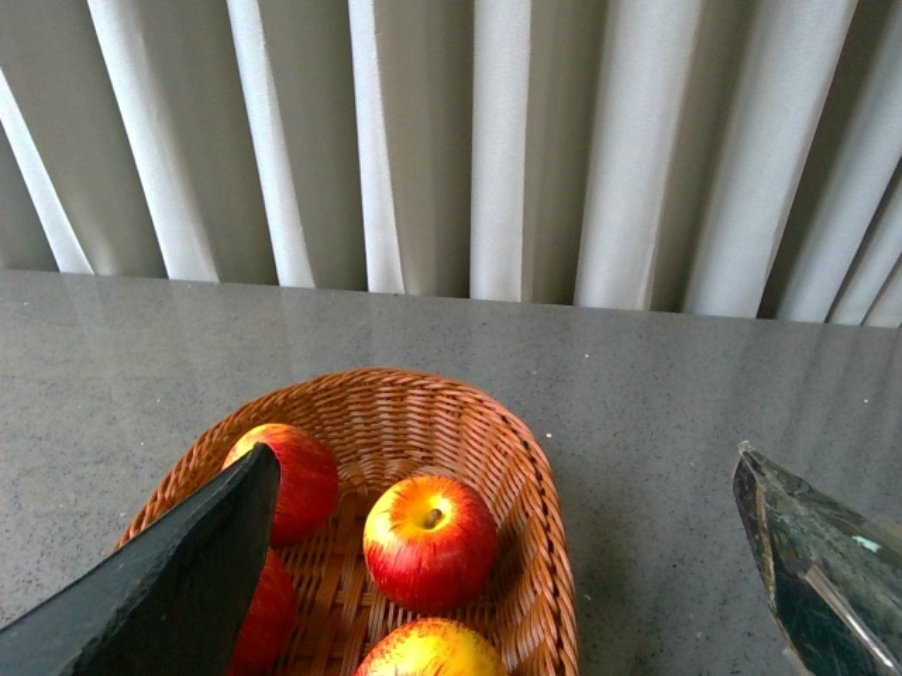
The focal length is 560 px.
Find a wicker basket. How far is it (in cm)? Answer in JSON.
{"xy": [392, 423], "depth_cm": 43.4}
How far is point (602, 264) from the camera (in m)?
0.65
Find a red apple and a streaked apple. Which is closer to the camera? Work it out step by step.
Red apple: at (430, 534), depth: about 28.8 cm
Streaked apple: at (430, 647), depth: about 22.8 cm
Depths: 22.8 < 28.8
Closer to the camera: streaked apple
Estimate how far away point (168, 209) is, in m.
0.69
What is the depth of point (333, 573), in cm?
34.4
